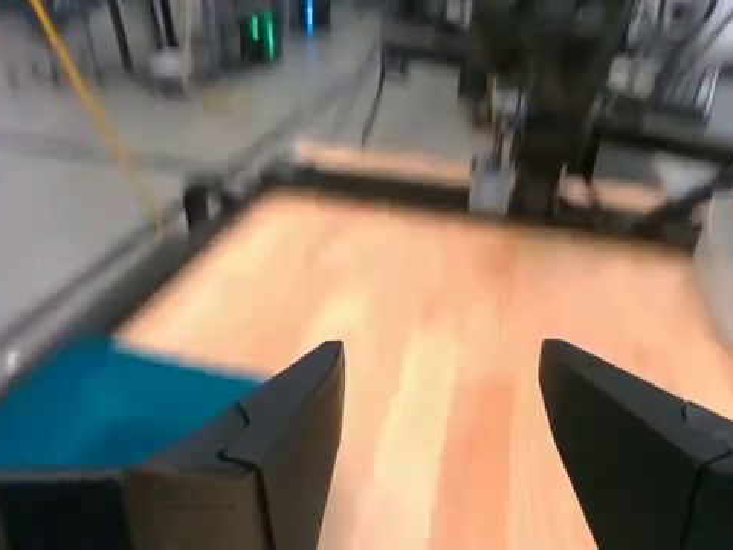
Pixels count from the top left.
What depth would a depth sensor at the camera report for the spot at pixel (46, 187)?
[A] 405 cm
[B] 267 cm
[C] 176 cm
[B] 267 cm
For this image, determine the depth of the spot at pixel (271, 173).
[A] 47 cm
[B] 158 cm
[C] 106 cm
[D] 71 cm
[D] 71 cm
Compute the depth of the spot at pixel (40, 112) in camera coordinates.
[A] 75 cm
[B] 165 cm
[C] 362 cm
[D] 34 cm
[C] 362 cm
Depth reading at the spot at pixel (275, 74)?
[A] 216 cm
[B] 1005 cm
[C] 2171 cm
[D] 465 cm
[D] 465 cm
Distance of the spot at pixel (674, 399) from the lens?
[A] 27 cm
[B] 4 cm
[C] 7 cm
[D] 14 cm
[C] 7 cm
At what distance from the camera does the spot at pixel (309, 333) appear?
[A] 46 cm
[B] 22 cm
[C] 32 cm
[A] 46 cm
